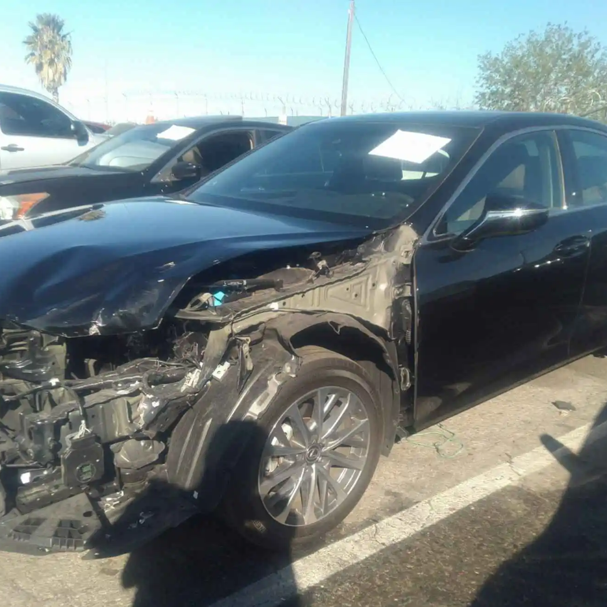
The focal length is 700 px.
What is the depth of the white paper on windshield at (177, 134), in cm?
716.0
